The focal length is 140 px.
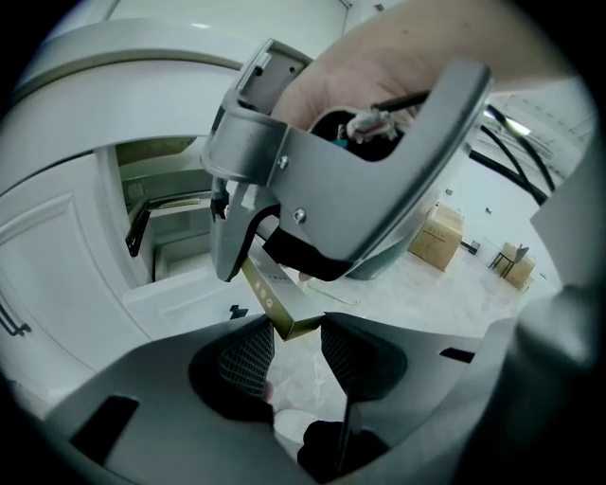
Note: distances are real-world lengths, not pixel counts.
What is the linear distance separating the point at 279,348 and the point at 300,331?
57.9cm

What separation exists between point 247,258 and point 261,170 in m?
0.078

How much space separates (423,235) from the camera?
1.269m

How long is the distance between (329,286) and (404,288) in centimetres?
60.3

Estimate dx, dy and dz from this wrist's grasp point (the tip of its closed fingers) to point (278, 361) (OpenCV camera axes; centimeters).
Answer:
(-8.6, 40.0, 34.1)

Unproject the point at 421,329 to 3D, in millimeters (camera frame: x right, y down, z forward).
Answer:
(703, 496, 593)

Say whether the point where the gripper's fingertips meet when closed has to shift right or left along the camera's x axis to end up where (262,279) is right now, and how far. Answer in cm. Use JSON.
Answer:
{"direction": "left", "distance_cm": 3.0}

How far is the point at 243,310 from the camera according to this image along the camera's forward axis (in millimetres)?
233

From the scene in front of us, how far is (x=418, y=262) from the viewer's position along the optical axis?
1.256m

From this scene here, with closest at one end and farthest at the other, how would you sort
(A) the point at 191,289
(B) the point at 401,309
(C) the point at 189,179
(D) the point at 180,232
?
1. (A) the point at 191,289
2. (C) the point at 189,179
3. (D) the point at 180,232
4. (B) the point at 401,309

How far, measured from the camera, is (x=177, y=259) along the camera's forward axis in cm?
30.8

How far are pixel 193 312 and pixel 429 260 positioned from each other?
6.363ft

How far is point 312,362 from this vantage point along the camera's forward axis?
461 millimetres

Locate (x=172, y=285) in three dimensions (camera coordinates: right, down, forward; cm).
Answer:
(-14.3, 4.8, 12.6)

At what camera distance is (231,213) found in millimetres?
96

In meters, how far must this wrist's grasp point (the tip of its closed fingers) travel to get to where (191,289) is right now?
0.143

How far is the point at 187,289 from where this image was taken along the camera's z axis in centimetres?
14.1

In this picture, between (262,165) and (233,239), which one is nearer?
(262,165)

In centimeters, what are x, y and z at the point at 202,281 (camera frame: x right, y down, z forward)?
(-12.0, 4.8, 15.3)

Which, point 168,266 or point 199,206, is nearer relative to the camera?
point 168,266

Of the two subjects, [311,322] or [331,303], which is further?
[331,303]

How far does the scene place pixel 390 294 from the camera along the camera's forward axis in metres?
0.834

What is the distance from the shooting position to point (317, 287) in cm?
82.4

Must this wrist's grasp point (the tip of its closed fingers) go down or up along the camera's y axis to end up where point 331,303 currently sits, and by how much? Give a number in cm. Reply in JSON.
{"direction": "down", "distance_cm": 27.6}

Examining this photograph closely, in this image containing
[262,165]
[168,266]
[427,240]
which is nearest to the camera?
[262,165]

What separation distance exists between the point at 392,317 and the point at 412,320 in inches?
5.62

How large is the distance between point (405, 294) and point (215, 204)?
117.5 centimetres
